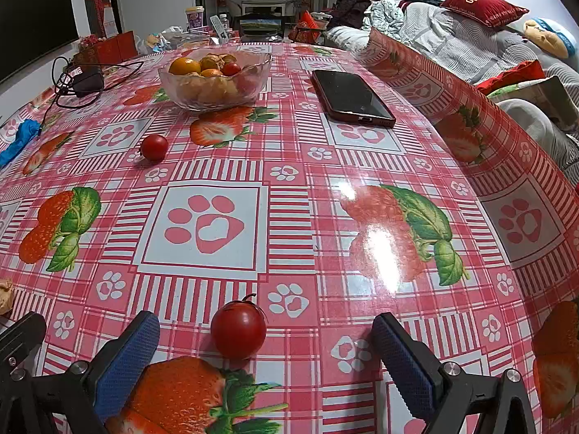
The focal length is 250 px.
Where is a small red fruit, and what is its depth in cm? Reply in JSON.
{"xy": [237, 328], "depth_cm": 9.2}
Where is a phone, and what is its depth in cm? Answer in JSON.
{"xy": [347, 98], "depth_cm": 23.9}
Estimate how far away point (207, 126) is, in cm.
21.3
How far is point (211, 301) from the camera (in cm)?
11.7
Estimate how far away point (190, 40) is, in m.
0.676
